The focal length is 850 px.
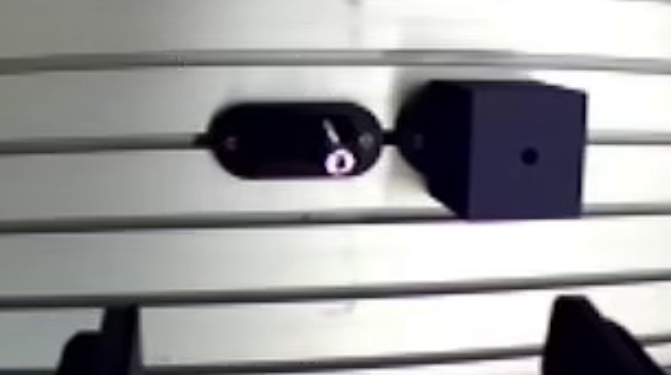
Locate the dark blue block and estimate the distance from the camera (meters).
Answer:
[498,150], 0.469 meters

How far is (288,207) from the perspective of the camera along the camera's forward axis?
0.53 metres

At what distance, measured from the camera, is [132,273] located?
1.683 feet

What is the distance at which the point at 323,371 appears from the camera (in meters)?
0.55

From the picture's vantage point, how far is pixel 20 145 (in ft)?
1.61

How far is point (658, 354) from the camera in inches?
23.85

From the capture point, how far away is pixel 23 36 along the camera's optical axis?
0.47 m

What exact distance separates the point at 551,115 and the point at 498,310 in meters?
0.16

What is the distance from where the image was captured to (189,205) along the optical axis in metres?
0.51

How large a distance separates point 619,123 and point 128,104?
32.8 centimetres

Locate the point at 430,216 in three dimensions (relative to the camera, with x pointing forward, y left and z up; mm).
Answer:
(549, -62, -18)

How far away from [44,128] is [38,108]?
0.01 m

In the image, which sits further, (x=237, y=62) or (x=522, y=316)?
(x=522, y=316)

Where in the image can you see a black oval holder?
(268, 143)

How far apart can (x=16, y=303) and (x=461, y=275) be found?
292mm

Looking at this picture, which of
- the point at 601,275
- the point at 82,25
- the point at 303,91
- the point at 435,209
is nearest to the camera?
the point at 82,25

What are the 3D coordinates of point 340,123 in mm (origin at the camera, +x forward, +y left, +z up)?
(509, -3, 38)

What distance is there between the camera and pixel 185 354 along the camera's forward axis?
0.53 metres
